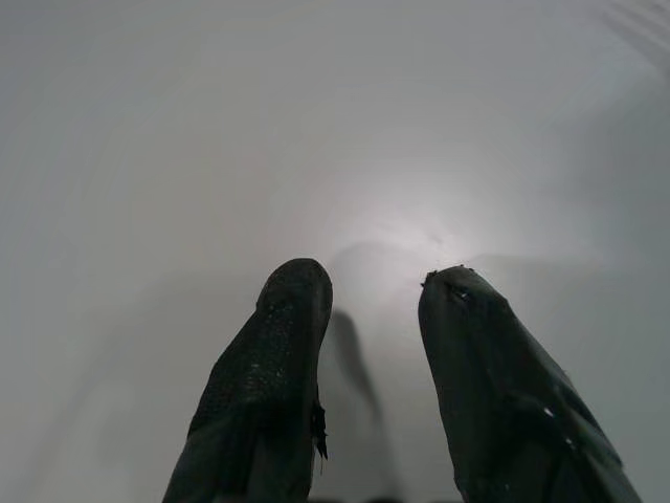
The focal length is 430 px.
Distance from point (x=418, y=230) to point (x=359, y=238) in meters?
0.018

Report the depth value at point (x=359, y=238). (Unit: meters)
0.134

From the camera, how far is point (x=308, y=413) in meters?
0.071

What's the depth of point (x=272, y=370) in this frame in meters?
0.065

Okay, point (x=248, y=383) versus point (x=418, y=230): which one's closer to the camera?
point (x=248, y=383)

